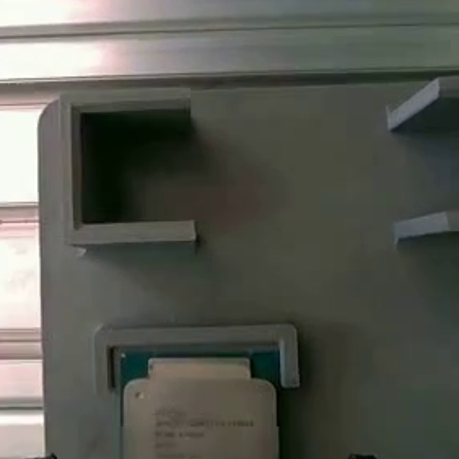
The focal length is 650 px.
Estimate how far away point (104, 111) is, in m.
0.165
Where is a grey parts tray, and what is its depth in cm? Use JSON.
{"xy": [297, 181], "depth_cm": 19.7}
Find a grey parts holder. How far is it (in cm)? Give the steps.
Position in the image: (116, 132)
Edges: (125, 91), (130, 242)
Apparent size = √((130 - 125)² + (242 - 91)²) = 151 px
Physical size ≈ 3.9 cm
Depth = focal length · physical size / apparent size = 650 · 3.9 / 151 = 16.8 cm
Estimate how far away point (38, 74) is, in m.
0.209
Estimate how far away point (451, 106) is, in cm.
16.8
